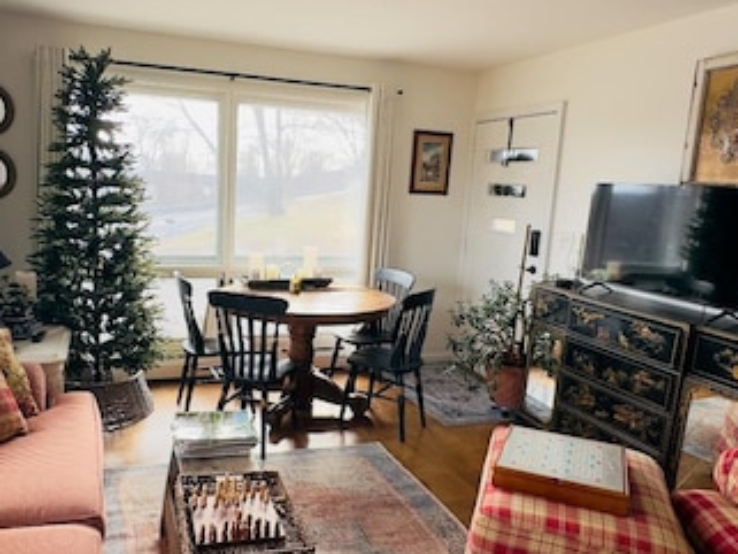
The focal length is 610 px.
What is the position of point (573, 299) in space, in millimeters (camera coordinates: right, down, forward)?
(1090, 129, 3468)

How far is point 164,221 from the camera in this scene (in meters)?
4.13

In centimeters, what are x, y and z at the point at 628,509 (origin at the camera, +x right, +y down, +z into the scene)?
(77, 71, 194)

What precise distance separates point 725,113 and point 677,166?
1.10 feet

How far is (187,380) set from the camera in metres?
3.76

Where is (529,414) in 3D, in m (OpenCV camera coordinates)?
(0.97, 0.86, 3.90)

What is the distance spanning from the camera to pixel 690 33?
10.8ft

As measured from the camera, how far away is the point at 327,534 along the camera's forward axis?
97.2 inches

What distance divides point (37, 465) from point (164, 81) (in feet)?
9.22

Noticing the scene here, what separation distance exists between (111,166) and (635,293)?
300cm

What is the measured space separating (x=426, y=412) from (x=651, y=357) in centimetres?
138

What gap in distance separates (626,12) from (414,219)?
2.09m

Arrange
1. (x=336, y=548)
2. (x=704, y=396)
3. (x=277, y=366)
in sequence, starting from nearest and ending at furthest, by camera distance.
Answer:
1. (x=336, y=548)
2. (x=704, y=396)
3. (x=277, y=366)

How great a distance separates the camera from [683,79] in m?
3.32

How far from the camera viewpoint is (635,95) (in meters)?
3.59

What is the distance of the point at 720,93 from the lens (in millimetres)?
3124

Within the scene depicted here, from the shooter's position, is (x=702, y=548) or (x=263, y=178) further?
(x=263, y=178)

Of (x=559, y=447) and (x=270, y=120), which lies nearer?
(x=559, y=447)

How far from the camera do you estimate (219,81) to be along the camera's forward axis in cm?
411

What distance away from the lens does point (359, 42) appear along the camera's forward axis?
4050mm

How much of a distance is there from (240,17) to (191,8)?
29 centimetres

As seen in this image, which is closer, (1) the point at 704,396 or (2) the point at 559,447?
(2) the point at 559,447

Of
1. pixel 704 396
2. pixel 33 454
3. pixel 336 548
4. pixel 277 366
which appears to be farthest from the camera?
pixel 277 366
